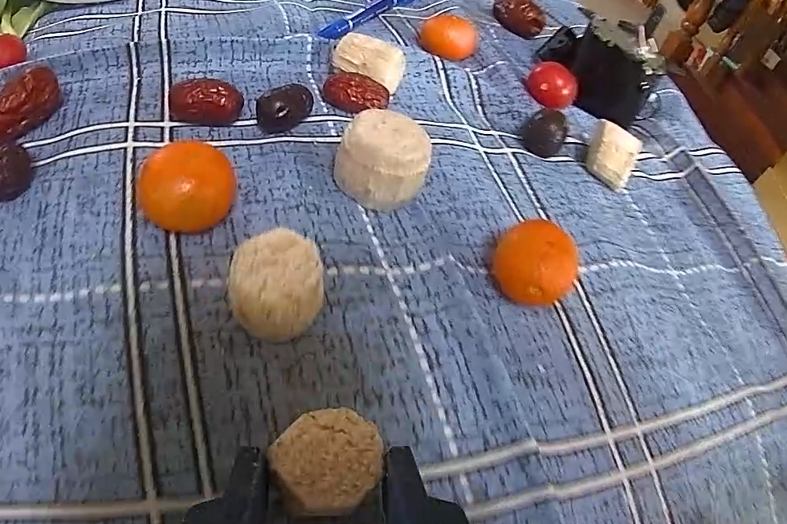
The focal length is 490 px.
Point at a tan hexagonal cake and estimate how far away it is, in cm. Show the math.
Position in the image: (325, 461)
Edges: (278, 488), (380, 435)
Apparent size = √((380 - 278)² + (488 - 435)²) = 115 px
True size ≈ 2.8 cm
Distance from the camera = focal length × true size / apparent size = 490 × 2.8 / 115 = 11.9 cm
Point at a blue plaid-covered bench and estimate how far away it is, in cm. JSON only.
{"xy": [6, 370], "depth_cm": 13.0}
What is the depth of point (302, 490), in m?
0.113
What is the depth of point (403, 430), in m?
0.143
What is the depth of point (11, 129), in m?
0.172
